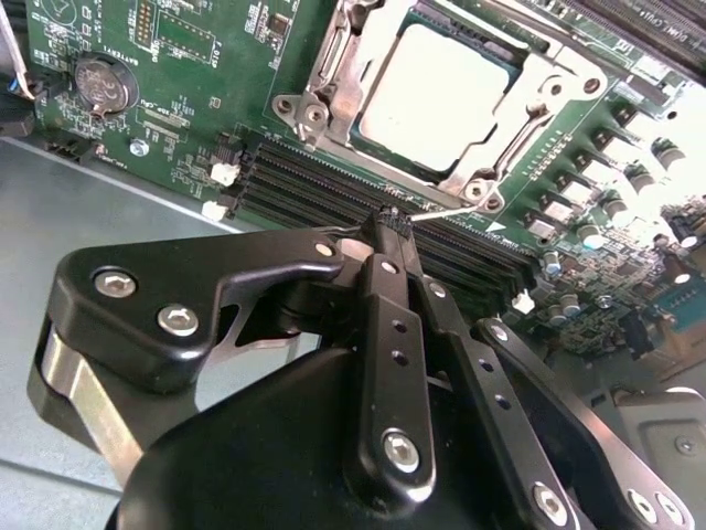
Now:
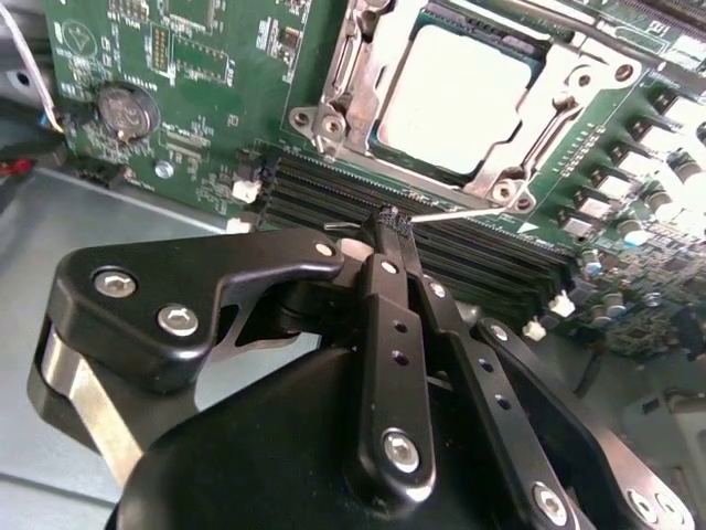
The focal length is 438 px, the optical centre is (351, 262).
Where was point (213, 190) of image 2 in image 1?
[189, 172]
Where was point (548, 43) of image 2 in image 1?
[526, 52]
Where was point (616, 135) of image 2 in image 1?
[581, 143]
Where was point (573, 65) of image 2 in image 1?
[546, 75]
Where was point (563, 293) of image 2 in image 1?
[524, 291]
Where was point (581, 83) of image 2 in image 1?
[553, 92]
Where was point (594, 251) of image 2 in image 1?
[555, 253]
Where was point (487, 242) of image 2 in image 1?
[457, 239]
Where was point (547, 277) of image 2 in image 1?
[511, 276]
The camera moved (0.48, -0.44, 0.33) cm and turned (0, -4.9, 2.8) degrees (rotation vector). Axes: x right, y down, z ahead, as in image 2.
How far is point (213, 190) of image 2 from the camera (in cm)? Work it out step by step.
In image 1: (189, 172)
Lens distortion: small
With the camera's turn undone = (189, 172) rotated by (0, 4.9, -2.8) degrees = (226, 181)
Parallax in x = 226 − 213 = 13 px
Pixels from centre = 226 − 351 = -125 px
Depth = (focal length × move right − pixels from centre × move ahead) ÷ parallax = (438 × 0.48 − (-125) × 0.33) ÷ 13 = (210.24 − (-41.25)) ÷ 13 = 251.49 ÷ 13 = 19.3 cm
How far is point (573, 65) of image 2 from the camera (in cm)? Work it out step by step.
In image 1: (546, 75)
Lens distortion: small
With the camera's turn undone = (546, 75) rotated by (0, 4.9, -2.8) degrees = (583, 56)
Parallax in x = 583 − 573 = 10 px
Pixels from centre = 583 − 351 = 232 px
Depth = (focal length × move right − pixels from centre × move ahead) ÷ parallax = (438 × 0.48 − 232 × 0.33) ÷ 10 = (210.24 − 76.56) ÷ 10 = 133.68 ÷ 10 = 13.4 cm
